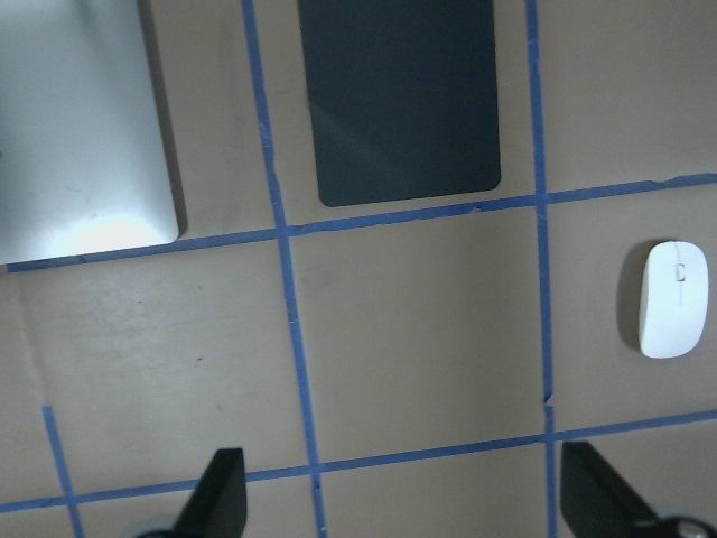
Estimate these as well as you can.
Up/down to aim the jaws at the mouse (camera frame):
up
the mouse range from camera (metres):
0.477
left or right from the fingertips to the mouse:
right
